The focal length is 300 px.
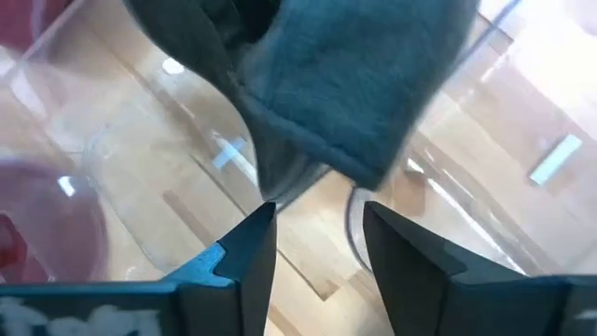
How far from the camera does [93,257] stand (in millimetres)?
265

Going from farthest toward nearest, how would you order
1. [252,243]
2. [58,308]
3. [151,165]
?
[151,165] → [252,243] → [58,308]

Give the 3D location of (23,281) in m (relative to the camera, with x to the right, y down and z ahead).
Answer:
(-0.245, 0.101, 0.269)

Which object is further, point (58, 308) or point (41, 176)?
point (41, 176)

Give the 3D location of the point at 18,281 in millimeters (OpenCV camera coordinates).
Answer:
(-253, 102, 272)

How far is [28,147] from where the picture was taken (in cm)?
28.3

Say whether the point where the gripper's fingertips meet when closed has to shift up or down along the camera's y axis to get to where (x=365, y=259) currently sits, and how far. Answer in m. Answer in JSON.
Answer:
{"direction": "down", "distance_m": 0.051}

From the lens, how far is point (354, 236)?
233mm

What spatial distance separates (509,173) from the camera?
21.2 centimetres

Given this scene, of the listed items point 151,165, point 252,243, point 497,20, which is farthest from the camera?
point 151,165

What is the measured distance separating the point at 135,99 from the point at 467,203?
28.1cm

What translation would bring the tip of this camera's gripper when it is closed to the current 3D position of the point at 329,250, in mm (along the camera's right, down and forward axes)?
(14, 45, 127)

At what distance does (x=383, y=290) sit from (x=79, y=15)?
0.336 metres

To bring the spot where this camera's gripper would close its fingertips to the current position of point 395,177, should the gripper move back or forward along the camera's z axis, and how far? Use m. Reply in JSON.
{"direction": "forward", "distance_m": 0.118}

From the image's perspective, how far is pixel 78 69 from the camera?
0.893 feet

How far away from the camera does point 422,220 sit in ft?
0.735

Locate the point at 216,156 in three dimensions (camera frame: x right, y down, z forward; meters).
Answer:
(-0.067, -0.010, 0.251)

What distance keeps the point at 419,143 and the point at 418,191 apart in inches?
1.41

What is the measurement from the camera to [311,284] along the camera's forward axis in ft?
0.786

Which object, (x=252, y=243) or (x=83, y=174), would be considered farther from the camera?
(x=83, y=174)

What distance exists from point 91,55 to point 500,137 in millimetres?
343

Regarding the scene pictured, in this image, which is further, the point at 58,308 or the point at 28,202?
the point at 28,202

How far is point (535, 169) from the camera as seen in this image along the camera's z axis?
0.687ft

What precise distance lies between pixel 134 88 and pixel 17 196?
0.157m

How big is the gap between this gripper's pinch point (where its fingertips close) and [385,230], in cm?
2.7

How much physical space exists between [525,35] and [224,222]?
262 millimetres

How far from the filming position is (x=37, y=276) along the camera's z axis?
26.8cm
